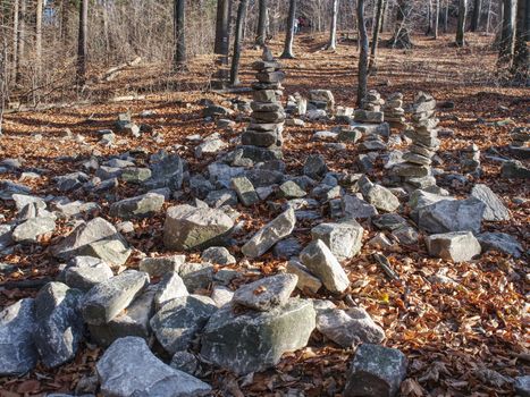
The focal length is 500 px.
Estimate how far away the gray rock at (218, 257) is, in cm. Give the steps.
Endpoints: (201, 254), (236, 261)
Physical size ≈ 37.1 cm
Size in pixels = √((236 - 201)² + (261 - 254)²) = 36 px
Distance = focal length × physical size / size in pixels = 500 × 37.1 / 36 = 515.3 cm
